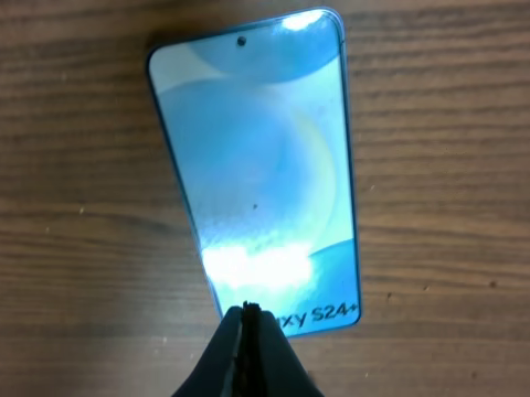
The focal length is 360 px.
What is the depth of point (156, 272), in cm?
18.1
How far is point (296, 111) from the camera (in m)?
0.143
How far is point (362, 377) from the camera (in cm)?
22.8
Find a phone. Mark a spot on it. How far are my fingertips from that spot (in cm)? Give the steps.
Where the fingertips would meet: pixel (252, 326), depth ≈ 9.5 cm
Phone: pixel (248, 82), depth ≈ 13.7 cm
Forward = object depth - fingertip depth = 13.7 - 9.5 = 4.2 cm
Right of the fingertips ≈ -0.2 cm
Down from the fingertips ≈ -7.9 cm
Distance = √(forward² + right² + down²) = √(4.2² + (-0.2)² + (-7.9)²) = 8.9 cm
